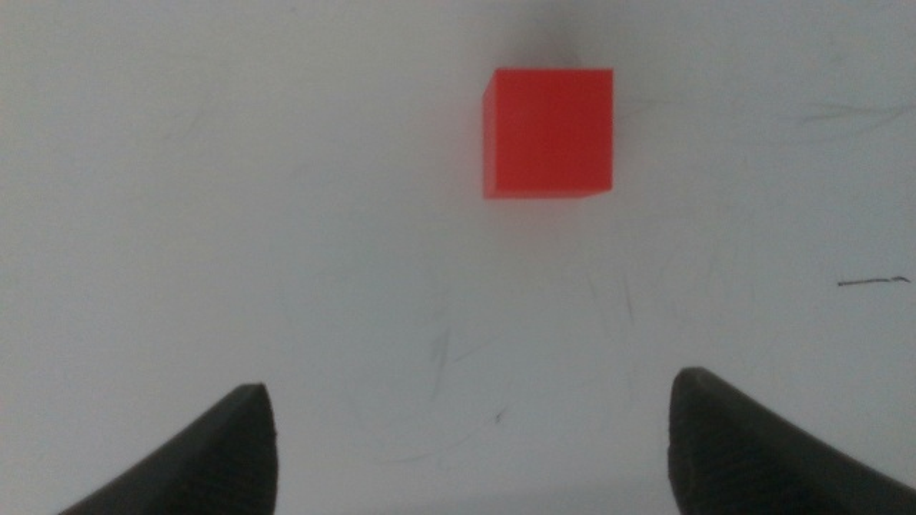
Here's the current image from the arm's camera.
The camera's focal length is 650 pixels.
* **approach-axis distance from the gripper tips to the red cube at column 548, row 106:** 16 cm.
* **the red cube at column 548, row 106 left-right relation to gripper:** Right.
